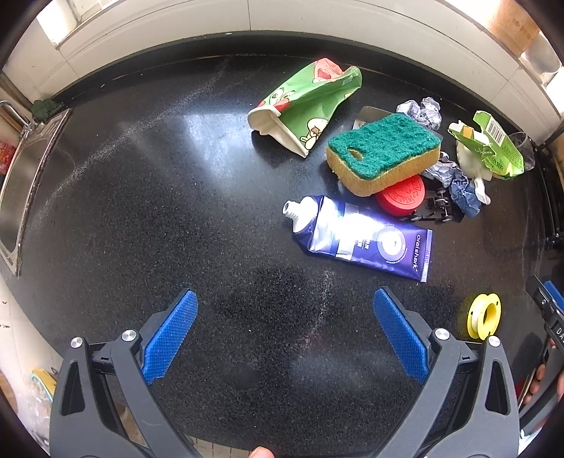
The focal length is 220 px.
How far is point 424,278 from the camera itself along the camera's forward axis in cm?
21.3

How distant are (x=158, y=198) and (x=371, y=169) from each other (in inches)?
9.64

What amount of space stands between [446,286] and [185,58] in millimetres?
565

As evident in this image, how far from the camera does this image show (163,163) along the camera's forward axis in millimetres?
251

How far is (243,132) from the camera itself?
0.854ft

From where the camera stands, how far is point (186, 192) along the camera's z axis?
0.241 m

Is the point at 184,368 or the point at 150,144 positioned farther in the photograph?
the point at 150,144

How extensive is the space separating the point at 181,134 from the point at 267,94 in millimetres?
137

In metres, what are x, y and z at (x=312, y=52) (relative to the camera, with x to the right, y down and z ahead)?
(0.048, -0.294, 0.268)

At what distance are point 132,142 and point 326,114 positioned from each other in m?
0.293

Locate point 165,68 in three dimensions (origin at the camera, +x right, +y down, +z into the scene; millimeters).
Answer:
(-235, -323, 296)

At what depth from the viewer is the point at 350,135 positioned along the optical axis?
21.8cm

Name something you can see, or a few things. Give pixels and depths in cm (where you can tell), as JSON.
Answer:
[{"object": "black counter", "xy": [141, 211], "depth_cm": 23.5}, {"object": "torn green carton", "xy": [494, 144]}, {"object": "red lid", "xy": [402, 196], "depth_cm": 21.4}, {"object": "blue toothpaste tube", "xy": [360, 240], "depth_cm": 21.3}, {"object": "green-topped sponge", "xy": [384, 152], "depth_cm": 19.3}, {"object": "steel sink", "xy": [21, 183]}]

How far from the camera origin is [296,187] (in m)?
0.242

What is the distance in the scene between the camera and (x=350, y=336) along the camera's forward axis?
204 millimetres

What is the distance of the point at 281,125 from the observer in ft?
0.740

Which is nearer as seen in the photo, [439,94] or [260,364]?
[260,364]
